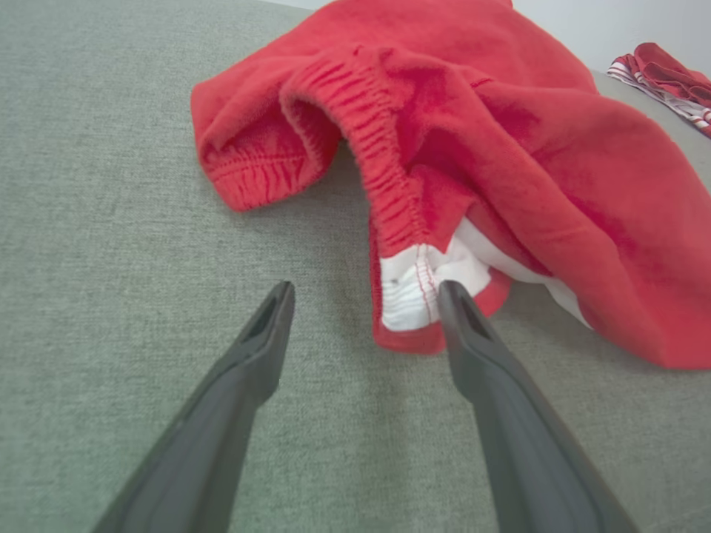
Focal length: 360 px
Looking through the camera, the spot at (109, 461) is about 9.7 cm away.
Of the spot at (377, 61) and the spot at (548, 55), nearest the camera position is the spot at (377, 61).
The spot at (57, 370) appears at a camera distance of 10.6 cm.
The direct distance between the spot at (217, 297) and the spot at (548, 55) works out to 19.2 cm.
